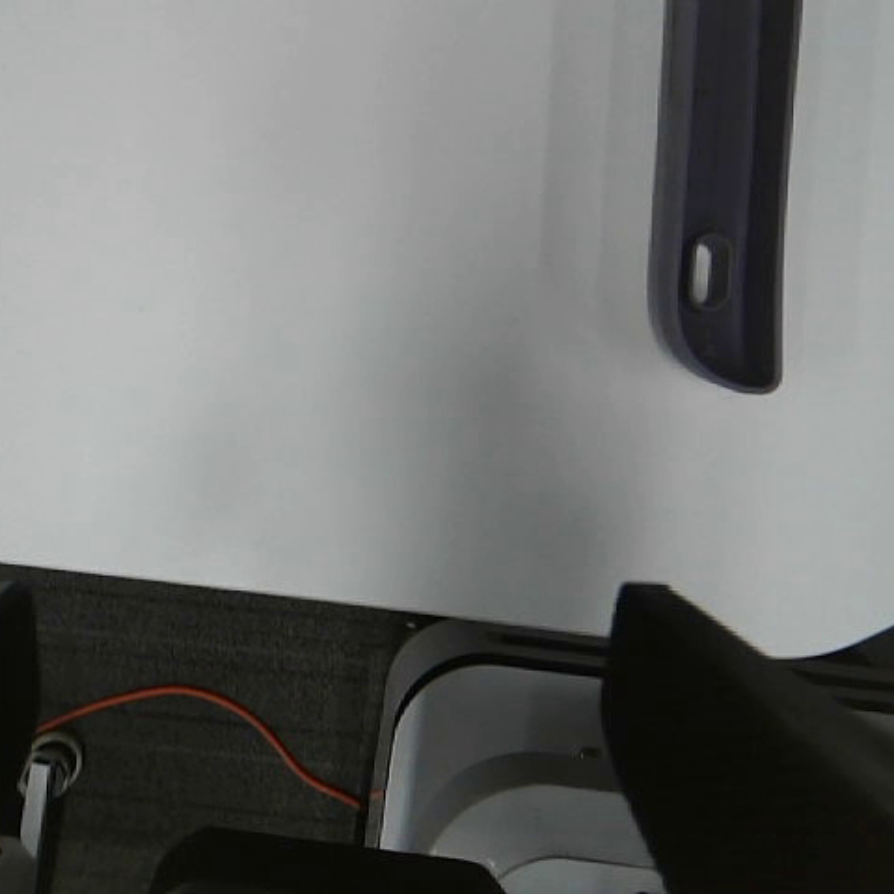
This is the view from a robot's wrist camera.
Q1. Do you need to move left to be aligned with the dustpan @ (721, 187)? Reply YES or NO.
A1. NO

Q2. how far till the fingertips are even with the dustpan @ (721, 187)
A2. 16.7 cm

